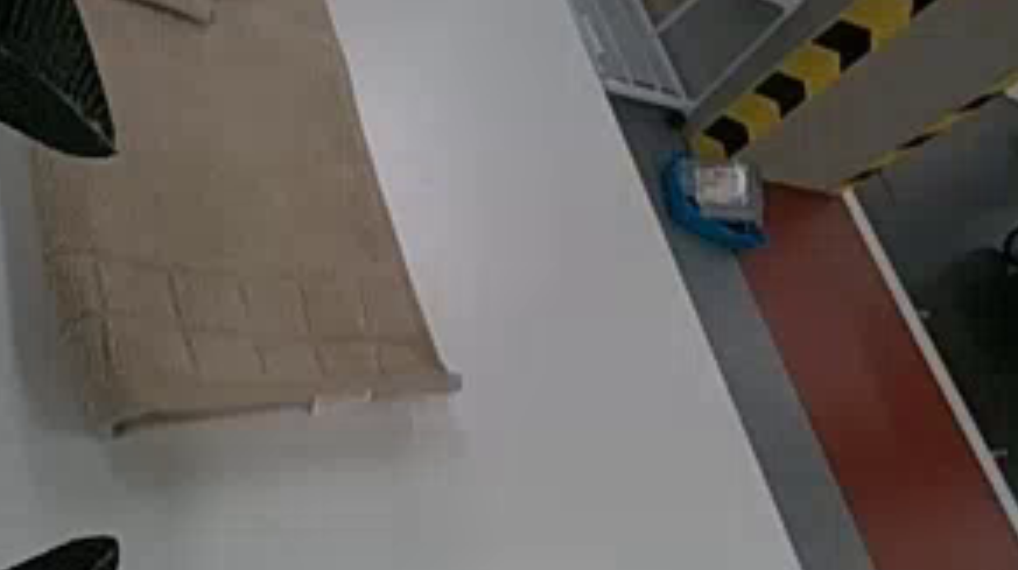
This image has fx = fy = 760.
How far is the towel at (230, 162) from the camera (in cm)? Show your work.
Real size: about 15.9 cm
Edge pixels: (32, 187), (365, 146)
Size in pixels = sqrt((365 - 32)^2 + (187 - 146)^2) = 336 px
Depth = focal length * real size / size in pixels = 760 * 15.9 / 336 = 36.0 cm
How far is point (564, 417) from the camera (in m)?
0.401
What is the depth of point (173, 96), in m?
0.343
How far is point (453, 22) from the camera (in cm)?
51.0
